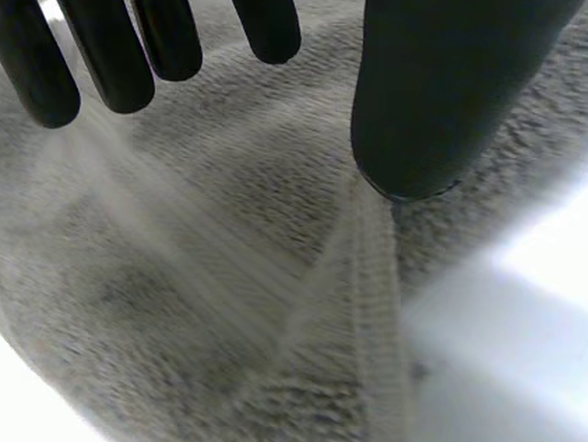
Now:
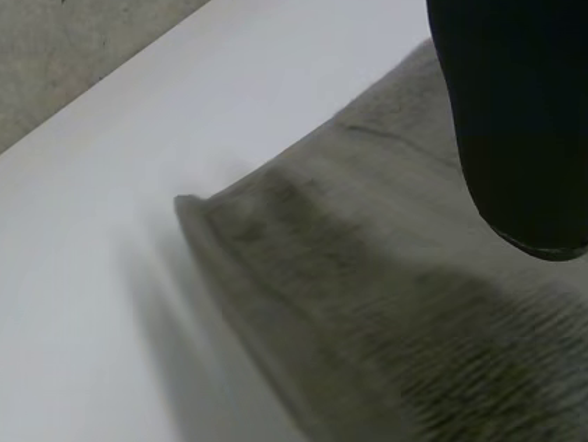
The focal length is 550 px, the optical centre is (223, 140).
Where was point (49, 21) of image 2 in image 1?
out of view
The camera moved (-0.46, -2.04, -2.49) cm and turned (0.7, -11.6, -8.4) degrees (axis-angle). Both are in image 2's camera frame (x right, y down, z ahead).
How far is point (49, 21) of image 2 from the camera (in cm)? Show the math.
Same point in image 1: out of view, so can't triangulate
Depth by eye: about 62.8 cm
